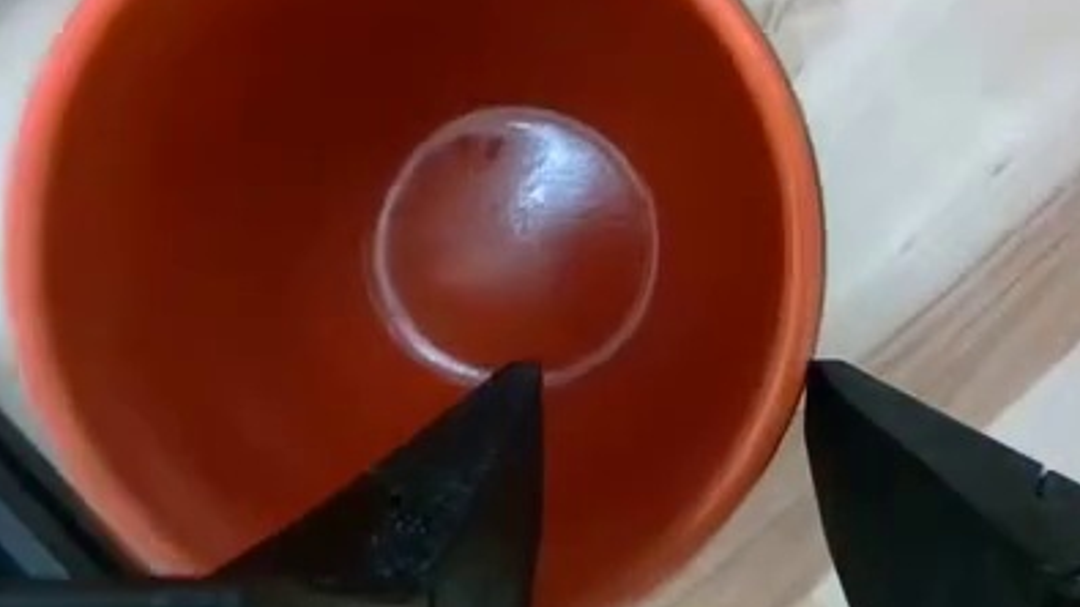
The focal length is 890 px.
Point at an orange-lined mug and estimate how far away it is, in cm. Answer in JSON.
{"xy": [414, 157], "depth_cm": 13.9}
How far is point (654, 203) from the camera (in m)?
0.137
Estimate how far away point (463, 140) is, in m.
0.139
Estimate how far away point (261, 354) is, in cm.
12.4
